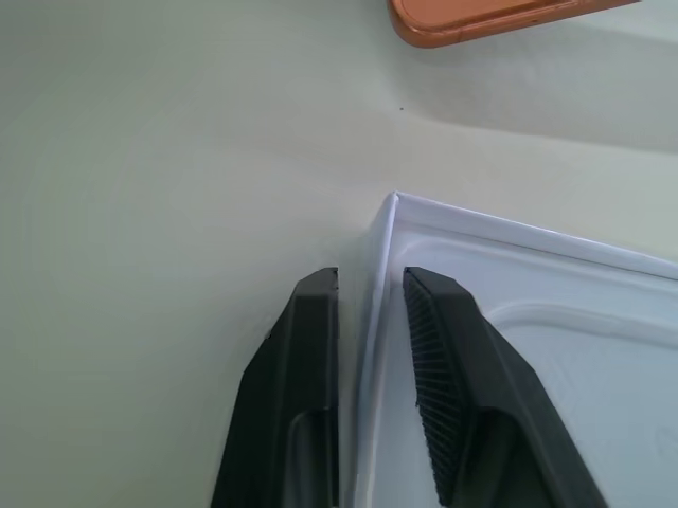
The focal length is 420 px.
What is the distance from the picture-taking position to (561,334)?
0.11m

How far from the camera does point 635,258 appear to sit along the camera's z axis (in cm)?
12.0

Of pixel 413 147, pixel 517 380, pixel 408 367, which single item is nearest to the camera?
pixel 517 380

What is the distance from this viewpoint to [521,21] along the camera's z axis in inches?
5.12

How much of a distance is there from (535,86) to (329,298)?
146mm

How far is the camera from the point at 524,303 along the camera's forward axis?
0.360ft

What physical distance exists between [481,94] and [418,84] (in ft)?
0.08

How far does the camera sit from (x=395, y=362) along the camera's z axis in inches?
3.65

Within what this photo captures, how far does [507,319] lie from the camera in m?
0.11

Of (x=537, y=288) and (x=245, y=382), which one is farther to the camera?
(x=537, y=288)

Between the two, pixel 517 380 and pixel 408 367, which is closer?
pixel 517 380

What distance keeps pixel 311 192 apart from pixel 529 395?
80mm

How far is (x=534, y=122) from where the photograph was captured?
0.522 feet

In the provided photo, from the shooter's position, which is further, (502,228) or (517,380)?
(502,228)

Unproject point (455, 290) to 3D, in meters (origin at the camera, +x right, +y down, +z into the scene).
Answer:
(0.023, 0.007, 0.078)

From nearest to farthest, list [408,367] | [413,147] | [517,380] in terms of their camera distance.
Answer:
[517,380], [408,367], [413,147]

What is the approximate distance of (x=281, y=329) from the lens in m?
0.07

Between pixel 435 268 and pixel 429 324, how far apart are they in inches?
1.42

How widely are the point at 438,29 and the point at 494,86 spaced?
0.05 m

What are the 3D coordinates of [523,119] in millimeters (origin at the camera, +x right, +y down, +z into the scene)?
(73, -52, 159)

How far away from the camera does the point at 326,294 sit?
0.250 ft

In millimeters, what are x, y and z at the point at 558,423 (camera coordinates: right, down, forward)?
(32, 24, 59)

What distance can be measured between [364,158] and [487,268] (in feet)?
0.17
